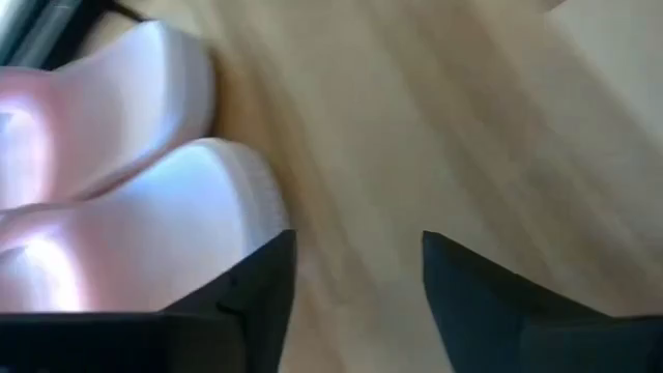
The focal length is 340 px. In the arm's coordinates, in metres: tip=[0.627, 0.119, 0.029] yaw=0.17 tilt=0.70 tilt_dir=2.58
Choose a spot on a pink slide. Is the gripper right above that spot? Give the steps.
Pink slide: pixel (97, 115)
Where the gripper would land: (397, 243)
Gap right in the picture ≈ -0.167 m
Gap up in the picture ≈ 0.071 m
Picture right, in the arm's axes = (cos(yaw), sin(yaw)) = (cos(0.17), sin(0.17)) = (0.986, 0.169)
Picture up, in the arm's axes = (-sin(yaw), cos(yaw)) = (-0.169, 0.986)
Move = gap right * picture right + gap up * picture up = -0.167 * (0.986, 0.169) + 0.071 * (-0.169, 0.986) = (-0.177, 0.042) m
Goal = tip + move = (0.627, 0.119) + (-0.177, 0.042) = (0.450, 0.161) m
Length of the move = sqrt((-0.177)^2 + 0.042^2) = 0.182 m
Lined up (within 0.02 m)? 0.182 >= 0.02, so no
